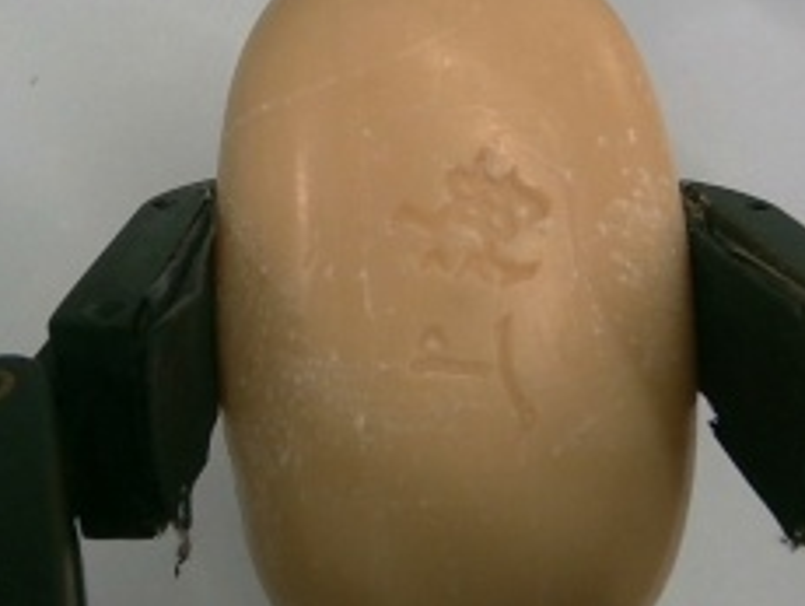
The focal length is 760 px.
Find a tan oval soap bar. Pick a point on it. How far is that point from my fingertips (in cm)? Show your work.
Where the fingertips would meet: at (446, 250), depth ≈ 11.2 cm
Tan oval soap bar: at (456, 306), depth ≈ 7.5 cm
Forward = object depth - fingertip depth = 7.5 - 11.2 = -3.7 cm
Right of the fingertips ≈ -0.2 cm
Down from the fingertips ≈ 0.3 cm
Distance = sqrt(forward^2 + right^2 + down^2) = sqrt((-3.7)^2 + (-0.2)^2 + 0.3^2) = 3.7 cm
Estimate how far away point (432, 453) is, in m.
0.073
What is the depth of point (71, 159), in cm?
18.4
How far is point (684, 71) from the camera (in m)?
0.211
